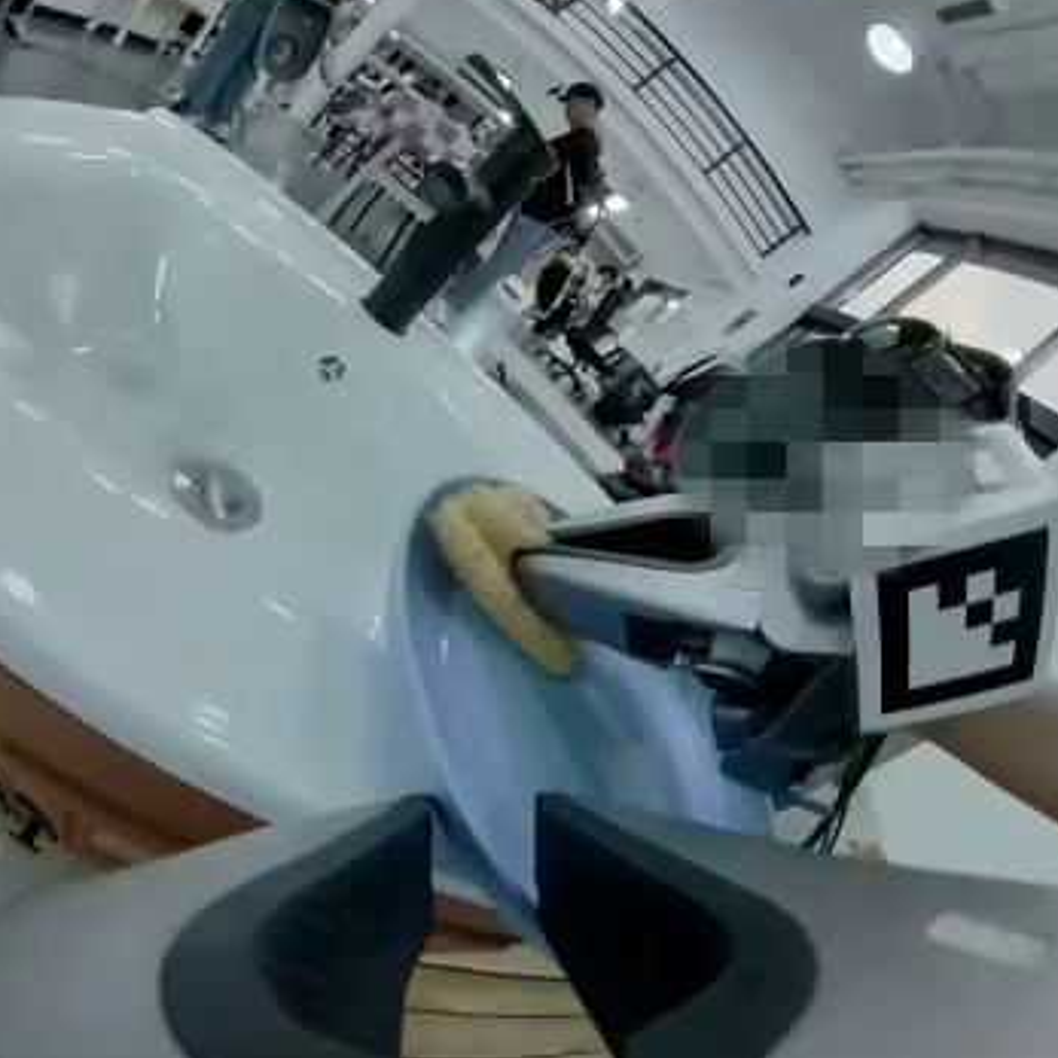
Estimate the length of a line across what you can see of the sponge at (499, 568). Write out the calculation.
Physical span: about 6.5 cm
Edges: (481, 483), (516, 644)
Span in pixels = sqrt((516 - 481)^2 + (644 - 483)^2) = 165 px
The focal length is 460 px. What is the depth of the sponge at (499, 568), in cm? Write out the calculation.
Distance = focal length * physical span / span in pixels = 460 * 6.5 / 165 = 18.1 cm
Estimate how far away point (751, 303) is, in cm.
411.0
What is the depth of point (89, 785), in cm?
12.4
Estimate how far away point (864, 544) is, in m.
0.115
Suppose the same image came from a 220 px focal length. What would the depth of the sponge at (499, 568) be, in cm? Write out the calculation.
Distance = focal length * physical span / span in pixels = 220 * 6.5 / 165 = 8.7 cm
